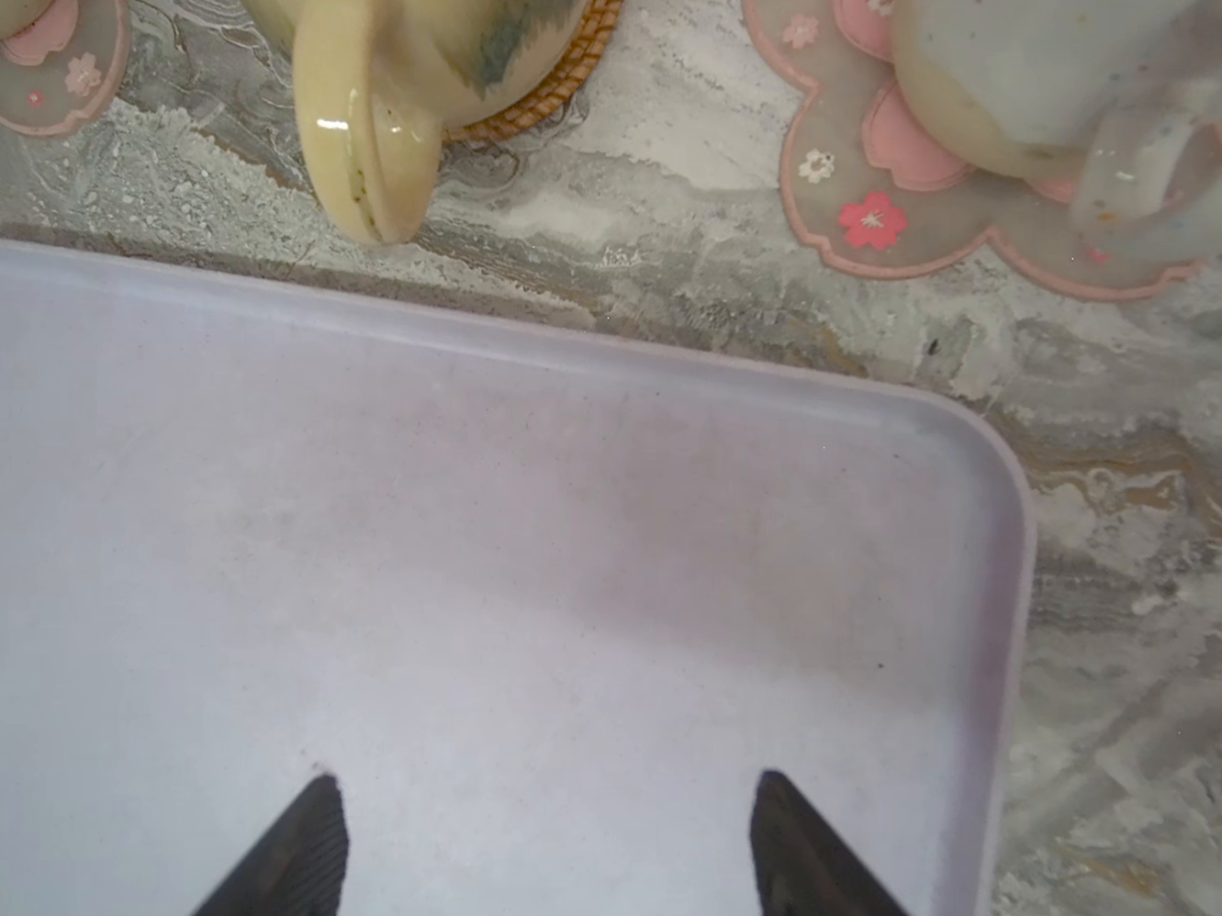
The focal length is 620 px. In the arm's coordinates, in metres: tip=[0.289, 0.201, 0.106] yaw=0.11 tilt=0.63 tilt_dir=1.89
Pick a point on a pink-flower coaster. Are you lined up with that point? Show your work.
Pink-flower coaster: pixel (38, 62)
Spot straight below the gripper: (586, 692)
Error right in the picture ≈ -0.209 m
Error up in the picture ≈ 0.209 m
Picture right, in the arm's axes = (cos(yaw), sin(yaw)) = (cos(0.11), sin(0.11)) = (0.994, 0.110)
Picture up, in the arm's axes = (-sin(yaw), cos(yaw)) = (-0.110, 0.994)
Move = error right × picture right + error up × picture up = -0.209 × (0.994, 0.110) + 0.209 × (-0.110, 0.994) = (-0.231, 0.185) m
New position = tip + move = (0.289, 0.201) + (-0.231, 0.185) = (0.058, 0.386) m
Distance to move = √((-0.231)² + 0.185²) = 0.296 m
Lined up (within 0.02 m)? 0.296 ≥ 0.02, so no
